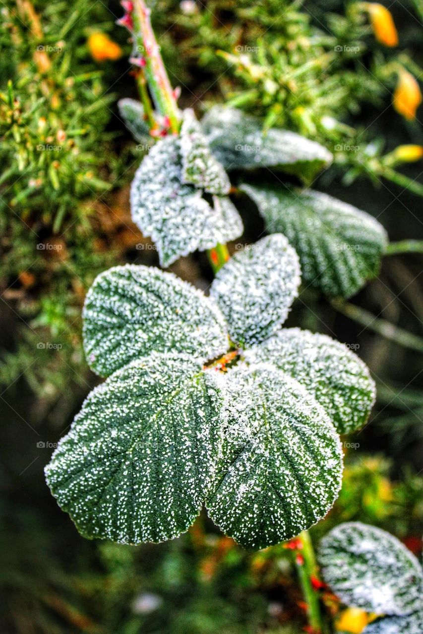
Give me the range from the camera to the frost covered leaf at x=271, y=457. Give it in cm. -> 13.4 cm
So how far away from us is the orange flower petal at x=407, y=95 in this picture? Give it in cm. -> 22.6 cm
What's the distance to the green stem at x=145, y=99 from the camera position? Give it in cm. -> 17.5 cm
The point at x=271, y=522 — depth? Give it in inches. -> 5.2 in
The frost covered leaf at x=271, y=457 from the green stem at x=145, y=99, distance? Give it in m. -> 0.106 m
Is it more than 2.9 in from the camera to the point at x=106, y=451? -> yes
